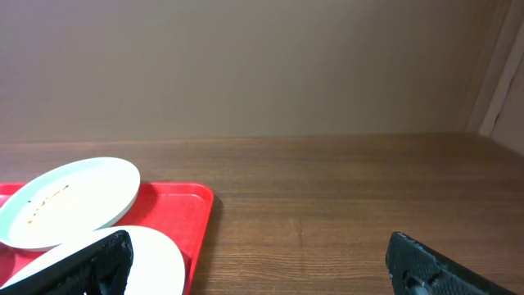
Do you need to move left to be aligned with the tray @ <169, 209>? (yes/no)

yes

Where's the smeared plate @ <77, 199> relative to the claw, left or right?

left

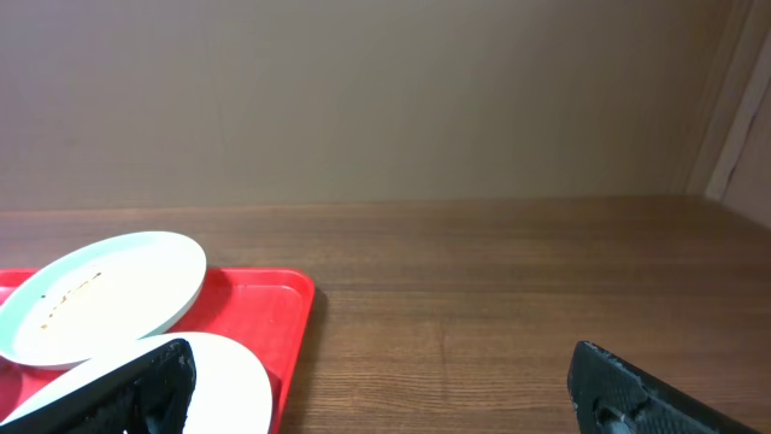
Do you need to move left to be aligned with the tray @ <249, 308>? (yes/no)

yes

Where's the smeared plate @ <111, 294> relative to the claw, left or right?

left

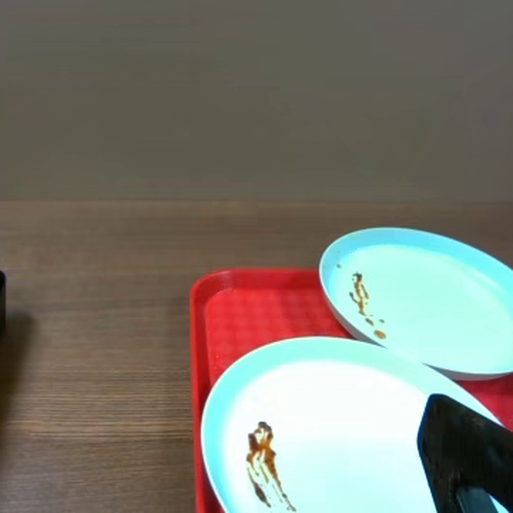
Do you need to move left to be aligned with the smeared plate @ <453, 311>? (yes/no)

no

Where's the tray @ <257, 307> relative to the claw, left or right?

right

